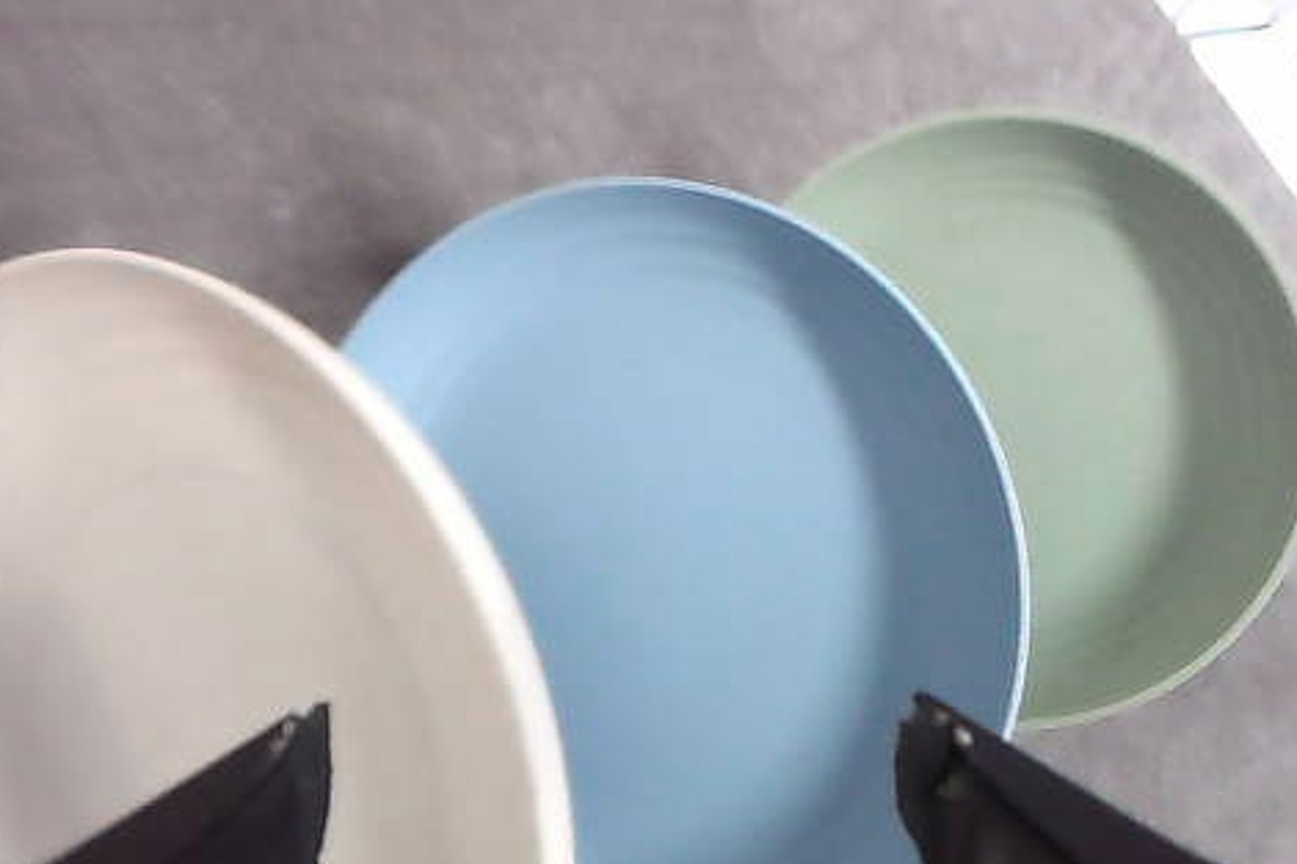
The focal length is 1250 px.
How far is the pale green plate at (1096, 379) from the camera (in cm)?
38.2
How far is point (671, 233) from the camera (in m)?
0.319
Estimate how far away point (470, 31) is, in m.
0.540
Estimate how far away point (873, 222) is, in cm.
42.5
